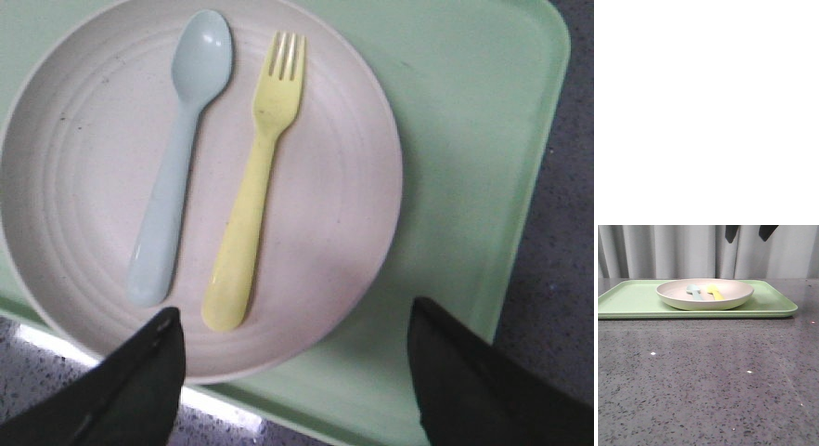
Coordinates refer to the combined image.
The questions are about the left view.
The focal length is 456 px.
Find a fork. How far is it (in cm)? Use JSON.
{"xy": [255, 199], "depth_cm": 24.6}
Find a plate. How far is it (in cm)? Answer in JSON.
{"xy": [325, 213], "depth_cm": 25.0}
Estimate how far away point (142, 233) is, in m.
0.24
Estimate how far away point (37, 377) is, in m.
0.24
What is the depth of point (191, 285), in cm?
23.9
